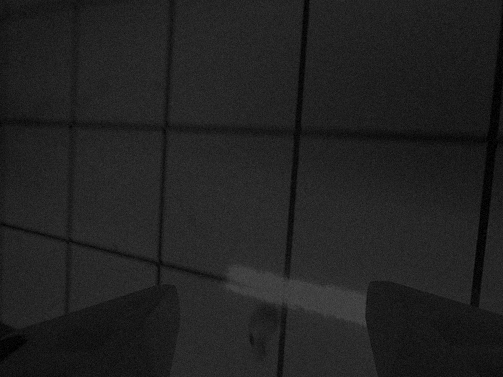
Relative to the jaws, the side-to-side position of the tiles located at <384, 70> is 6.2 cm to the right.
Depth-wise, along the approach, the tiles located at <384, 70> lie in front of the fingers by 11.9 cm.
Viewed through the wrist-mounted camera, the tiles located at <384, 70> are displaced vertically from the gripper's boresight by 4.3 cm up.
